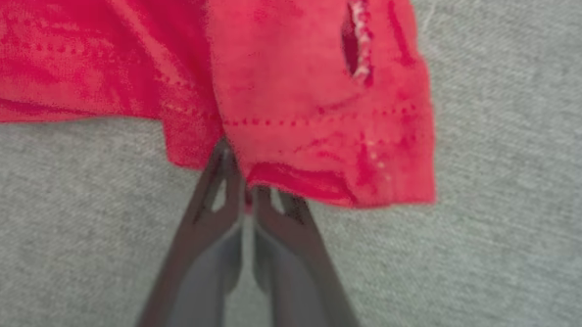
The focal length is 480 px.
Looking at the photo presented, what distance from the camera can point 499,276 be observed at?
118 millimetres

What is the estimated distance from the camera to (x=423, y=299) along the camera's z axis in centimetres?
11.8

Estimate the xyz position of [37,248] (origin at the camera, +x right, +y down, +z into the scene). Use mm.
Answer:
(-60, 21, 110)

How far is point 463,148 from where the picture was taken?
0.115 metres

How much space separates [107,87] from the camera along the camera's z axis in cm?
10.3

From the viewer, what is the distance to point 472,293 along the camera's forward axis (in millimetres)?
118

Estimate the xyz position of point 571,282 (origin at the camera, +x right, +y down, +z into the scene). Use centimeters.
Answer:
(6.3, 2.6, 11.9)

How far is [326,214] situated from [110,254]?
51mm

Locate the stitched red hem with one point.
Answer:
(289, 135)

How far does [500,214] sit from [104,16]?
100 mm

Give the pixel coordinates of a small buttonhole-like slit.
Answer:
[356,43]

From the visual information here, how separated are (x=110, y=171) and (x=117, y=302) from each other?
0.101ft

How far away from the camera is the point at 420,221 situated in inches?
4.57

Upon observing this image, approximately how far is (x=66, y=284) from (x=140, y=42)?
0.060 m

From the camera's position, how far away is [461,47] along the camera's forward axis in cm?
11.3

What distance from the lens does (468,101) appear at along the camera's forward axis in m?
0.114
